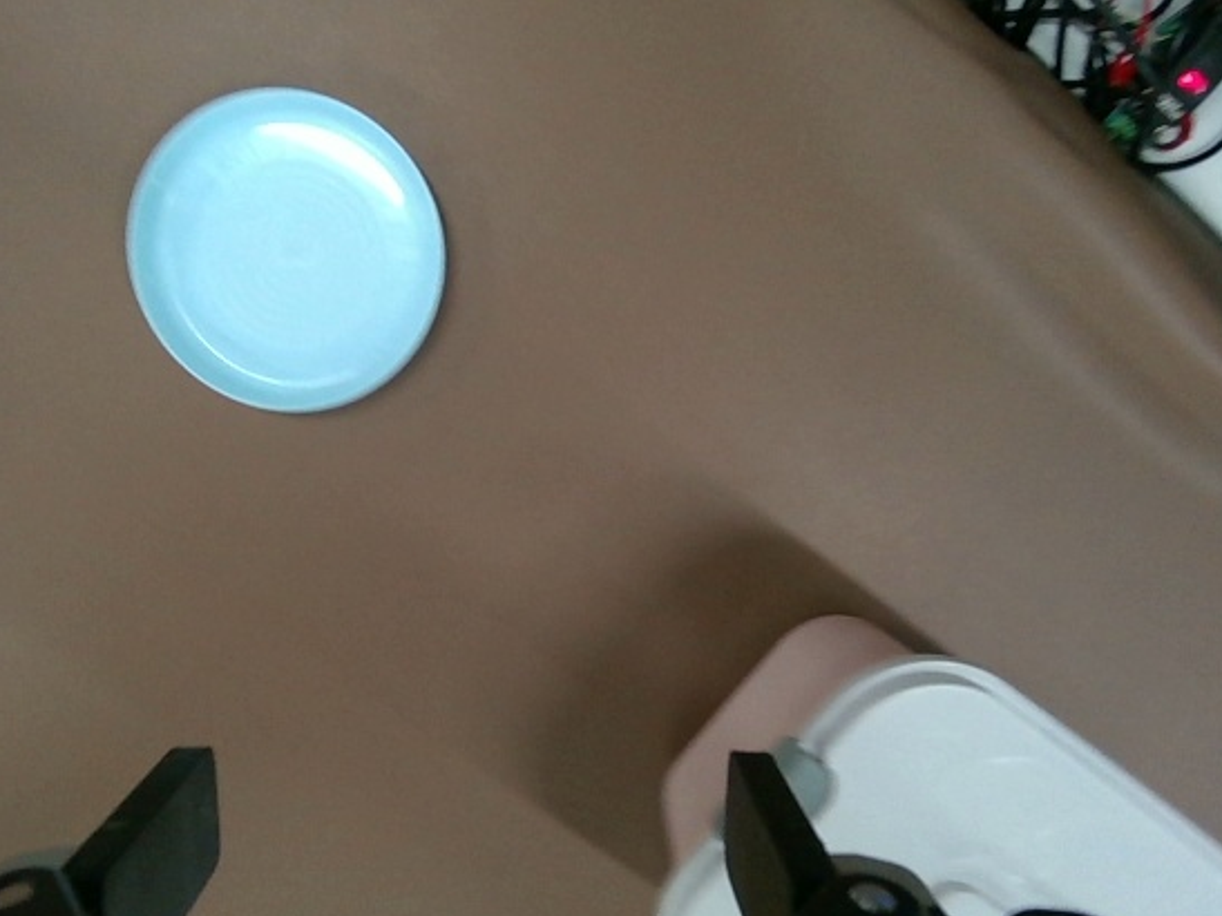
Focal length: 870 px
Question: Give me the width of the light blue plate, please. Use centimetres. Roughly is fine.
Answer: Around 19 cm across.

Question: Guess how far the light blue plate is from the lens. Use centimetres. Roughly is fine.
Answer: 53 cm, roughly.

